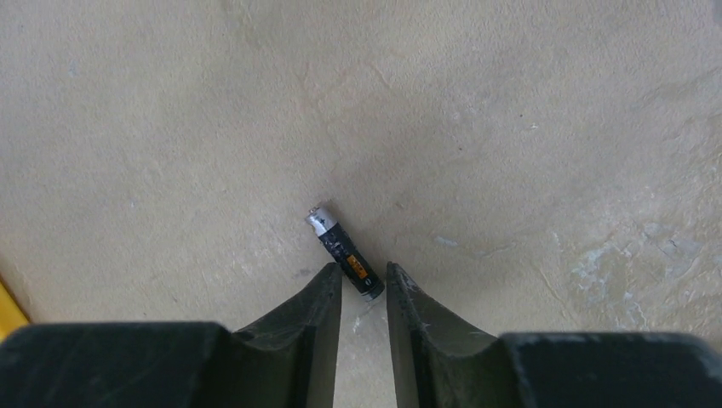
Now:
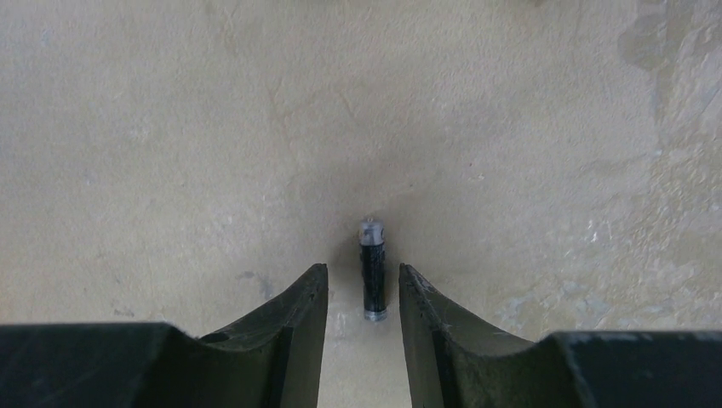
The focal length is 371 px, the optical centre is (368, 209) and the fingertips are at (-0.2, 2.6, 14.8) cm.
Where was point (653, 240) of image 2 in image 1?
out of view
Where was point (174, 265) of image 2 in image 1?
[228, 275]
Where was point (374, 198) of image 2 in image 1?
[423, 169]
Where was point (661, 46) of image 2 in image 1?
out of view
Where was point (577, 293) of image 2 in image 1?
[662, 235]
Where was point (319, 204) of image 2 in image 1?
[367, 185]
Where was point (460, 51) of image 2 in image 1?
out of view
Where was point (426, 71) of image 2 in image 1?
[459, 25]
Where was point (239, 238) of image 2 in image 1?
[290, 235]
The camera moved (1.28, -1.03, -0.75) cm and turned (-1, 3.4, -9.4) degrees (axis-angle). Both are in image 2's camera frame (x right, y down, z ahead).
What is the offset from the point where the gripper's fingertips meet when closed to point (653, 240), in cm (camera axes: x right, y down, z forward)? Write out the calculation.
Same point in image 1: out of view, so can't triangulate
Depth by eye ≈ 14.6 cm
Right of the camera ≈ 11.4 cm
Down from the camera ≈ 1.3 cm
From the fingertips = (right, down, depth) - fingertips = (11.4, 1.3, 14.6) - (-0.2, 2.6, 14.8) = (11.6, -1.3, -0.2) cm
If I closed now, would that point be between the fingertips? no
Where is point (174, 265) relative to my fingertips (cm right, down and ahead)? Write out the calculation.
Same point in image 1: (228, 275)
Lens distortion: small
Corrected for the turn = (228, 275) rotated by (1, -3.4, 9.4) degrees = (194, 244)
Shift in y = 244 - 265 = -21 px
Pixels from centre = 244 - 209 = 35 px
Depth = (focal length × move down - pixels from centre × move ahead) / shift = (371 × (-1.03) - 35 × (-0.75)) / (-21) = (-382.13 - (-26.25)) / (-21) = -355.88 / (-21) = 16.9 cm
Right of the camera = (x - centre x) × depth / focal length = (174 - 368) × 16.9 / 371 = -8.8 cm
Down from the camera = (y - centre y) × depth / focal length = (265 - 209) × 16.9 / 371 = 2.6 cm
From the fingertips = (right, down, depth) - fingertips = (-8.8, 2.6, 16.9) - (-0.2, 2.6, 14.8) = (-8.6, 0.0, 2.1) cm
If I closed now, would that point be between the fingertips? no
